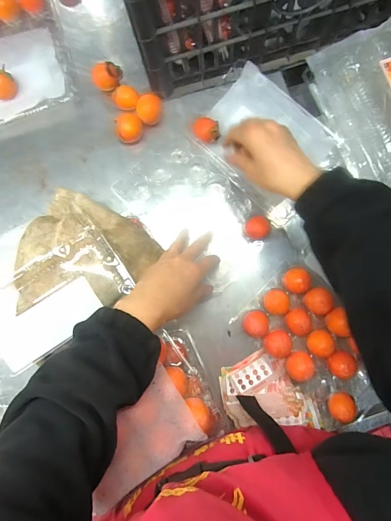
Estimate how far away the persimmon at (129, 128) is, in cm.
55.9
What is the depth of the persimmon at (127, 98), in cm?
56.3
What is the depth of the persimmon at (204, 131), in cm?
54.7
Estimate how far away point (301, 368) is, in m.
0.490
